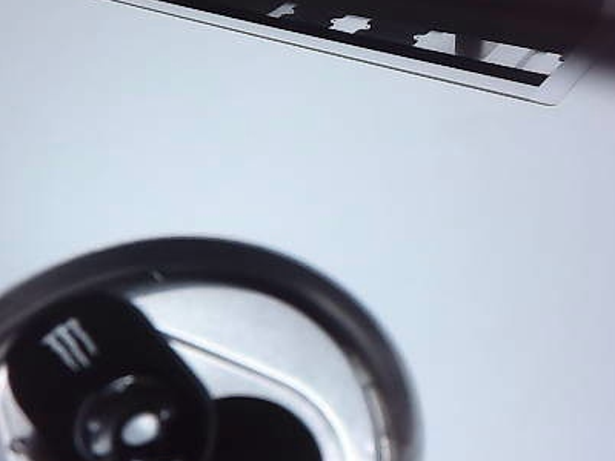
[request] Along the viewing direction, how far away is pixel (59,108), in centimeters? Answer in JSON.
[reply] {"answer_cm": 41.9}
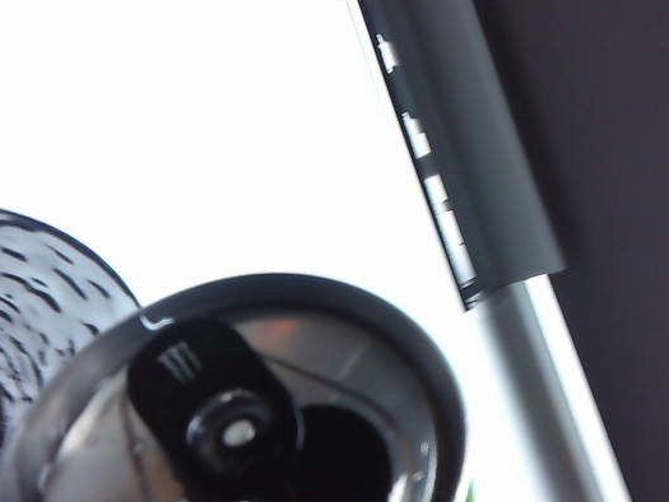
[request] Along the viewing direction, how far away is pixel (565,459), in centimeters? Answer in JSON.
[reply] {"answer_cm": 51.3}
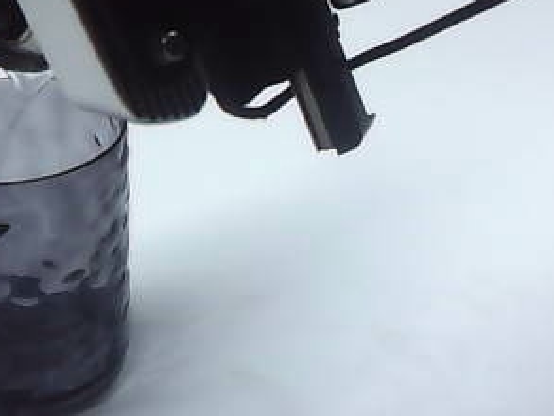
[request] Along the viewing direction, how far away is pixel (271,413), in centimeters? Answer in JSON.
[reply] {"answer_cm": 30.5}
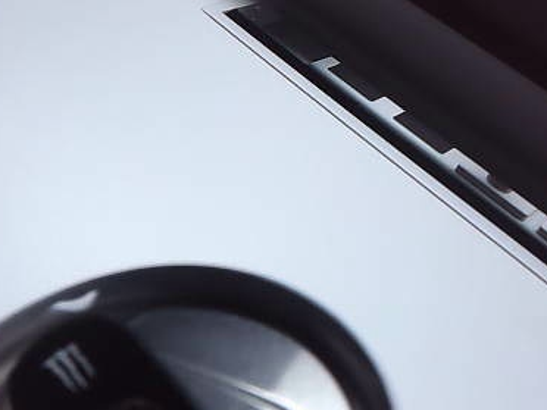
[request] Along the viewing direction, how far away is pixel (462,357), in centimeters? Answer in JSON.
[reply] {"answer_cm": 37.4}
